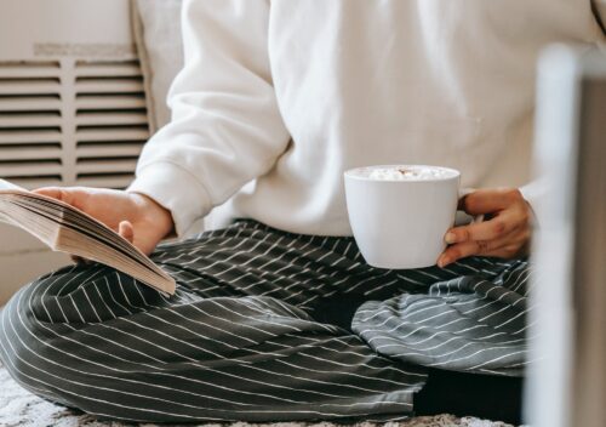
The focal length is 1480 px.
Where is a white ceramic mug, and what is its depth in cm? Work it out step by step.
Position in the image: (401, 214)
Edge pixels: (349, 222), (456, 205)
Apparent size = √((456 − 349)² + (222 − 205)²) = 108 px
True size ≈ 10.1 cm
Distance from the camera = focal length × true size ÷ apparent size = 1480 × 10.1 ÷ 108 = 138.4 cm
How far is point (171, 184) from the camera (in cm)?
159.4
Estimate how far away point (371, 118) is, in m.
1.564
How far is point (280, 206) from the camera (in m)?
1.639
